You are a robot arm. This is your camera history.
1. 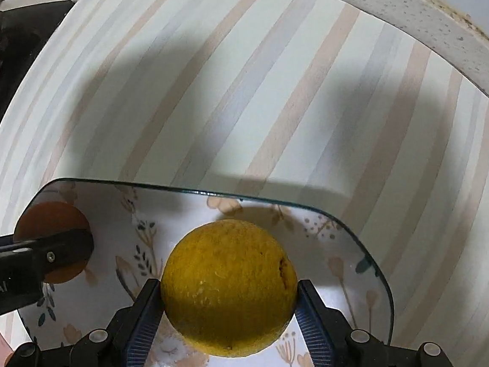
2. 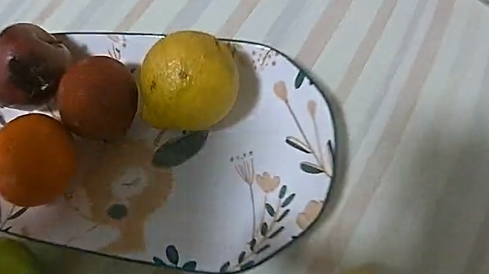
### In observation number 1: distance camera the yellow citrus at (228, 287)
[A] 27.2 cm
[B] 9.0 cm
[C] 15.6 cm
[B] 9.0 cm

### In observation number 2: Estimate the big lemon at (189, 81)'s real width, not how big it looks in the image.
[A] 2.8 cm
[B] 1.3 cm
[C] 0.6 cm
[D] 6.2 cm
[D] 6.2 cm

